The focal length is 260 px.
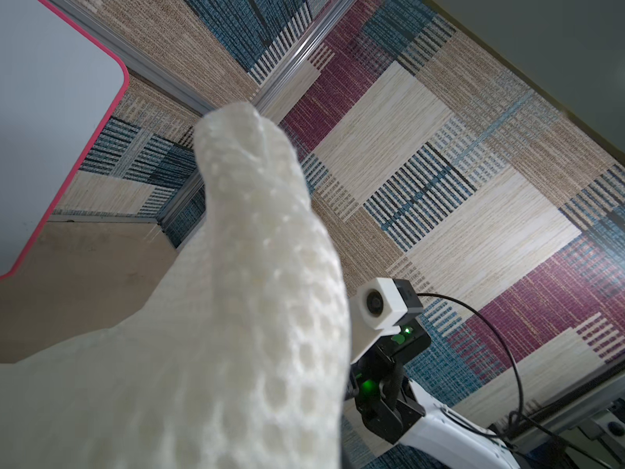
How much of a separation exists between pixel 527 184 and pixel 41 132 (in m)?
0.864

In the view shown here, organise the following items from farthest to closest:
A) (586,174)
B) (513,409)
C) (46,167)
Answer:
(513,409) → (586,174) → (46,167)

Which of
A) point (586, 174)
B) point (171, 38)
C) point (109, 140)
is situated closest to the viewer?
point (171, 38)

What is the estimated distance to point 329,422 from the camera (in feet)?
0.231

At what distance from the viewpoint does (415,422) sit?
0.332 meters

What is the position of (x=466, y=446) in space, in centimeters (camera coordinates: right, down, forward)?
(20.6, 26.5, 37.0)

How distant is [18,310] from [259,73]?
0.684 meters

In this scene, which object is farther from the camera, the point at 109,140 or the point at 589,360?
the point at 589,360

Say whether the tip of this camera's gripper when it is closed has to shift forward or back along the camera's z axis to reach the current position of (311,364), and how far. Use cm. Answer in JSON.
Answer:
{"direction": "back", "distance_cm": 2.0}

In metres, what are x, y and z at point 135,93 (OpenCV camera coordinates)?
(-0.356, -0.264, 0.503)

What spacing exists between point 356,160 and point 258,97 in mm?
334

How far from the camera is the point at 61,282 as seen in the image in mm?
470

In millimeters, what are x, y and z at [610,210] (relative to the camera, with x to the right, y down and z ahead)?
(623, -49, 582)

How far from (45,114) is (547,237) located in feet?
2.953

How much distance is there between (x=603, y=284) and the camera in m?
0.591

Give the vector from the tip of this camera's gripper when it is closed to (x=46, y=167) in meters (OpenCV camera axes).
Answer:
(-0.329, -0.126, 0.214)

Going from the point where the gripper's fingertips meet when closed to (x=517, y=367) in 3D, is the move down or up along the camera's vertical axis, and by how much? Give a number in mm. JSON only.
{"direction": "down", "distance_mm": 237}

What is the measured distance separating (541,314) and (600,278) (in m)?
0.129

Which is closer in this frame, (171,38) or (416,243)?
(171,38)

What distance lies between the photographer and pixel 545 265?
0.613 meters

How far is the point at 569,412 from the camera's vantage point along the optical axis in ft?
1.977

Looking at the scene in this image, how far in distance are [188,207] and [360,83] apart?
624 millimetres

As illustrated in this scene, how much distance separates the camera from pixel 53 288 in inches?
17.90

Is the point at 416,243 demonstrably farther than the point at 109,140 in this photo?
Yes

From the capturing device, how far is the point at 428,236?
2.186 ft

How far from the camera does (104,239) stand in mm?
614

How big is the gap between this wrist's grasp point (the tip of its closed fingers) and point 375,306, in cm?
14.5
